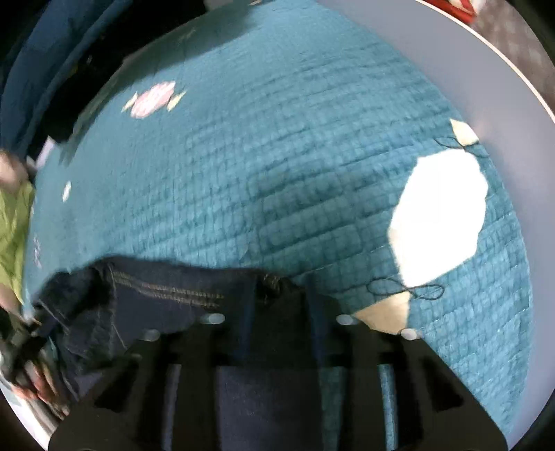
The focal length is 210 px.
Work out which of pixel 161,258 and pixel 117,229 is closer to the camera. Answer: pixel 161,258
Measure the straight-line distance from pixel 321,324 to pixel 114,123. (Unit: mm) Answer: 444 mm
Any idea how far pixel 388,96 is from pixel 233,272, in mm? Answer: 196 mm
